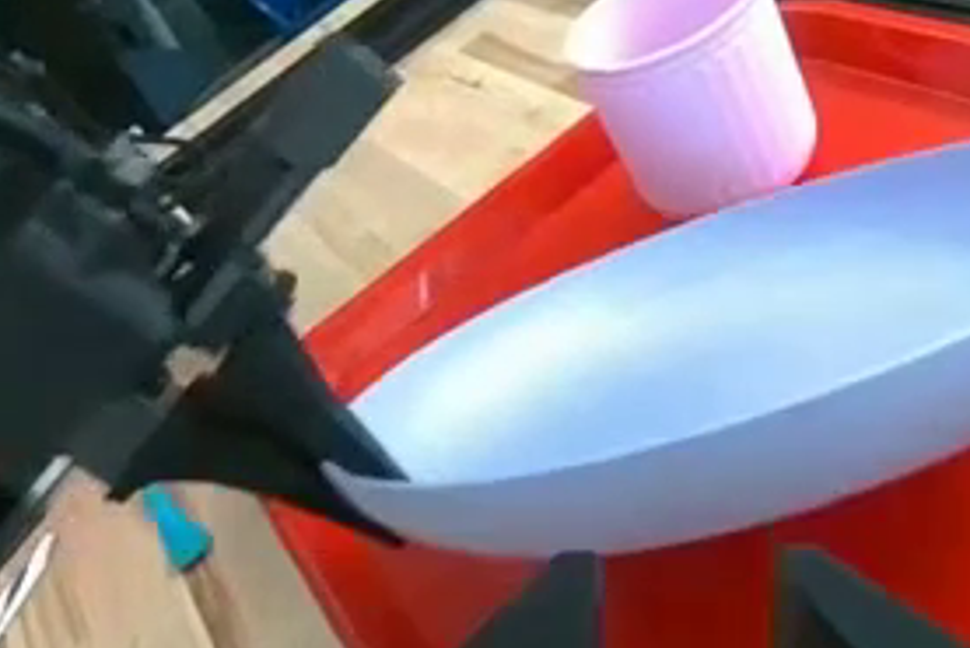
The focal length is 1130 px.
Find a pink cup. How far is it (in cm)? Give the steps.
Position in the image: (726, 68)
Endpoints: (601, 118), (788, 49)
Apparent size = sqrt((788 - 601)**2 + (118 - 49)**2) = 199 px
Physical size ~ 7.9 cm
Distance from the camera = focal length * physical size / apparent size = 1130 * 7.9 / 199 = 44.9 cm
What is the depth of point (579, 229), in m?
0.538
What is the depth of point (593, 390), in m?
0.379
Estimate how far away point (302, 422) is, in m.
0.294
